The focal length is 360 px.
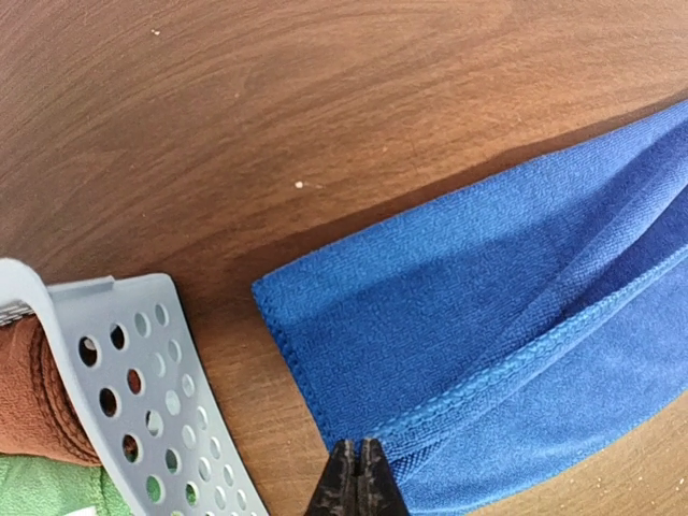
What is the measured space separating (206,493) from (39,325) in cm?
8.8

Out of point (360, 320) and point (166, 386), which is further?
point (360, 320)

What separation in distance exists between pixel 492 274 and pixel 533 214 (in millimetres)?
33

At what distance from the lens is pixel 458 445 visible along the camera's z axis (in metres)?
0.15

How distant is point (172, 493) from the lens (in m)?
0.09

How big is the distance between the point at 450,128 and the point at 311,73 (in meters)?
0.06

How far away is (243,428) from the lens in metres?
0.15

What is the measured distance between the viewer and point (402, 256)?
0.14 metres

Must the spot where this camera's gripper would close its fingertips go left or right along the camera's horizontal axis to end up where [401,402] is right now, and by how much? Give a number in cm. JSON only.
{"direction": "right", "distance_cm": 1.9}

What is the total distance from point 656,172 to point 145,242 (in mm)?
249

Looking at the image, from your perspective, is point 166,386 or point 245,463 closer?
point 166,386

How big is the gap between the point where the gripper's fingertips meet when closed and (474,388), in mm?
54

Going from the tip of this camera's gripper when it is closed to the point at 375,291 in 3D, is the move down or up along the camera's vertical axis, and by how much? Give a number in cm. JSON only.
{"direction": "up", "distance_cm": 4.4}

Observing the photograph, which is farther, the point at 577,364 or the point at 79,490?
the point at 577,364

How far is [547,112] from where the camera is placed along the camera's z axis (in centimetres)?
14.0

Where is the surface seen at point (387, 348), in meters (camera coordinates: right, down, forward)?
(0.014, 0.033, 0.146)

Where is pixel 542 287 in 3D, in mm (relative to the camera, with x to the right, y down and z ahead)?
(82, 8, 143)

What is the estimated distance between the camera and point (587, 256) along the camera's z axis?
5.47 inches

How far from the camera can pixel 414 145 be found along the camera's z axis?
14.1cm

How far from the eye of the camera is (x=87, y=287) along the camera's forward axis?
0.273 feet

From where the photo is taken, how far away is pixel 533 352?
129 millimetres

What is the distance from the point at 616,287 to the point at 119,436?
19.9cm

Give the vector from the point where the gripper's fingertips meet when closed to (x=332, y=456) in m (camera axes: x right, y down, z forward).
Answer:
(-0.006, -0.007, -0.012)

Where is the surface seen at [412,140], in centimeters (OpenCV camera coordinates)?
(2.4, -5.3, 14.1)

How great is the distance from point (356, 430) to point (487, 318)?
0.07m
